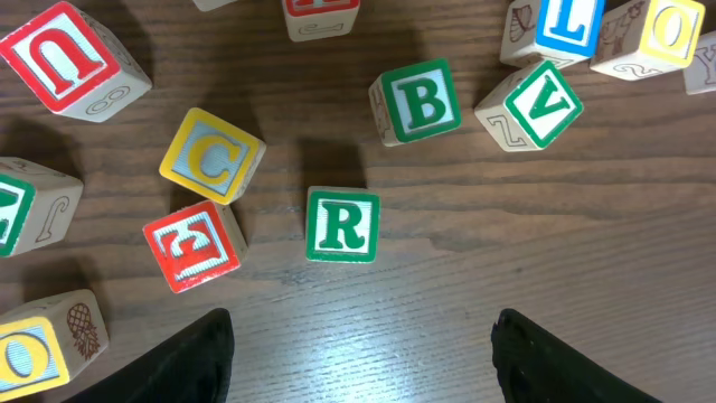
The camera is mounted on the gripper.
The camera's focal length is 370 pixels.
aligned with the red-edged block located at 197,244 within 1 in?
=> no
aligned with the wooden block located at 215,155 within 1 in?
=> no
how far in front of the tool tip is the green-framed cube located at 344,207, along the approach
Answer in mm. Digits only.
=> 64
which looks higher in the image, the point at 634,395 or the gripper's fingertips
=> the gripper's fingertips
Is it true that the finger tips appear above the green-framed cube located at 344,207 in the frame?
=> no
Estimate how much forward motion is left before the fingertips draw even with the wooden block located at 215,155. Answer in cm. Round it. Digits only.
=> 6
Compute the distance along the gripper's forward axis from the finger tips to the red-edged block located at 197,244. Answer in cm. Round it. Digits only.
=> 5
